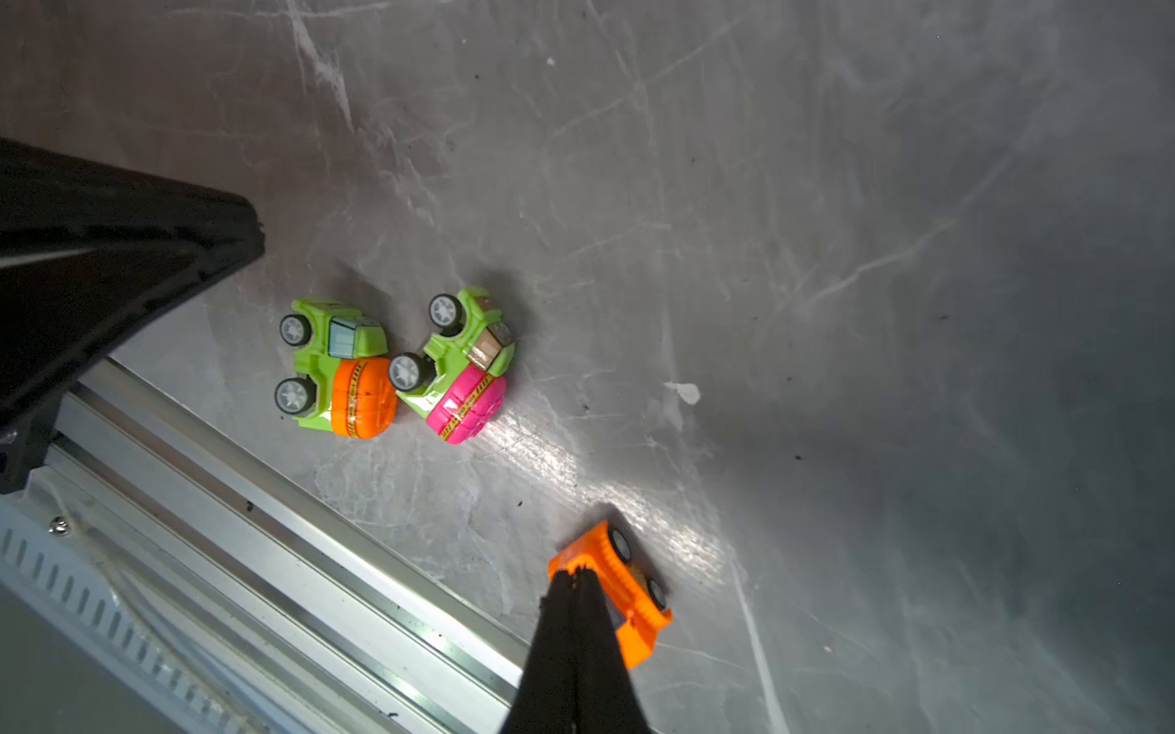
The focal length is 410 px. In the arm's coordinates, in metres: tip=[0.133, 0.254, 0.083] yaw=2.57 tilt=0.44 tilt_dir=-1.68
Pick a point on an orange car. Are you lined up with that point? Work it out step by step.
Orange car: at (629, 596)
Where the gripper would land: (606, 475)
Gap right in the picture ≈ 0.011 m
Gap up in the picture ≈ -0.035 m
Picture right, in the arm's axes = (cos(yaw), sin(yaw)) = (cos(2.57), sin(2.57)) = (-0.841, 0.541)
Picture up, in the arm's axes = (-sin(yaw), cos(yaw)) = (-0.541, -0.841)
Move = gap right * picture right + gap up * picture up = 0.011 * (-0.841, 0.541) + (-0.035) * (-0.541, -0.841) = (0.010, 0.035) m
New position = tip + move = (0.133, 0.254) + (0.010, 0.035) = (0.143, 0.289) m
Distance to move = sqrt(0.010^2 + 0.035^2) = 0.036 m
Lined up (within 0.02 m)? 0.036 >= 0.02, so no
